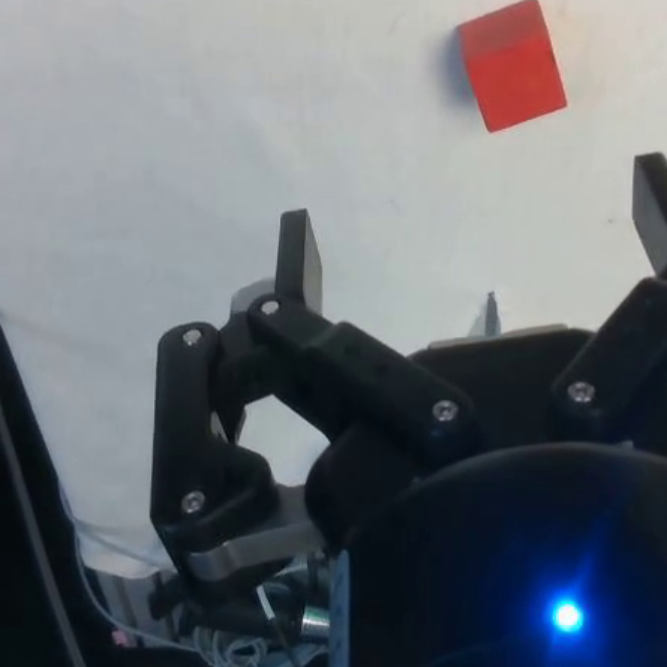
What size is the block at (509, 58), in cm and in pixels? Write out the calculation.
Physical span ≈ 6.7 cm
Edges: (494, 12), (529, 118)
Apparent span = √((529 − 494)² + (118 − 12)²) = 112 px
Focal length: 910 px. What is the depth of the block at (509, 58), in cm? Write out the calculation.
Depth = focal length × physical span / apparent span = 910 × 6.7 / 112 = 54.4 cm
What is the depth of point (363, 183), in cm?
62.8
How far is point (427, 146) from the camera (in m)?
0.608
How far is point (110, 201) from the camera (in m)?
0.639
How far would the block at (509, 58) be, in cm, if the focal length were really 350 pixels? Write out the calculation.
Depth = focal length × physical span / apparent span = 350 × 6.7 / 112 = 20.9 cm
